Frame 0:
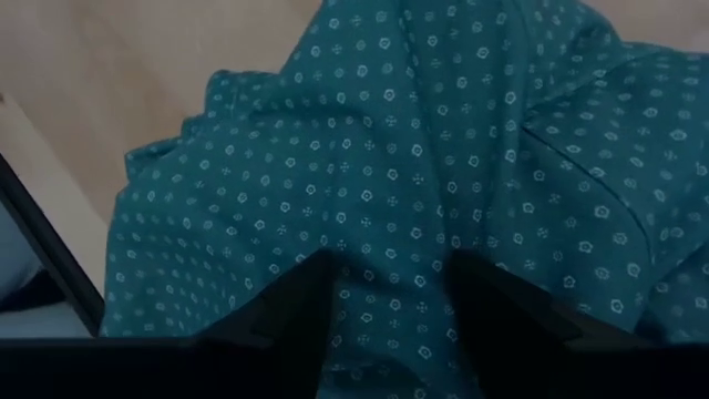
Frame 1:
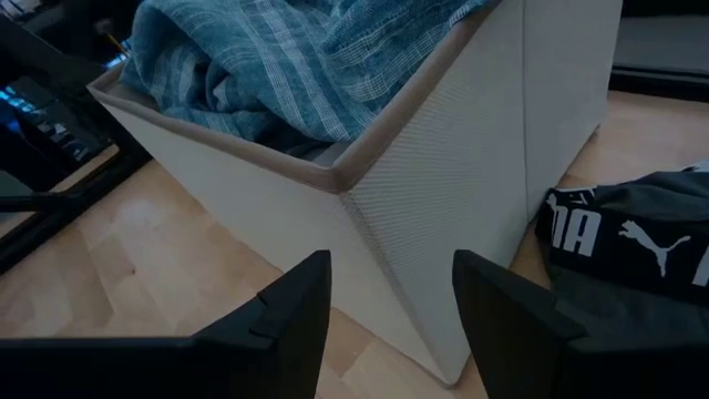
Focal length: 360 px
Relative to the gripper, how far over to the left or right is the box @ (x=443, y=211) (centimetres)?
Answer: 2.5 cm to the right
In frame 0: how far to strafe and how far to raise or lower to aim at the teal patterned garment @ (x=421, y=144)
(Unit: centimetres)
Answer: 0.9 cm to the right; 3.3 cm up
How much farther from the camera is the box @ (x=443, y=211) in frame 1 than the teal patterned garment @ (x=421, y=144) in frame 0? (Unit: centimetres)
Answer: 3.7 cm
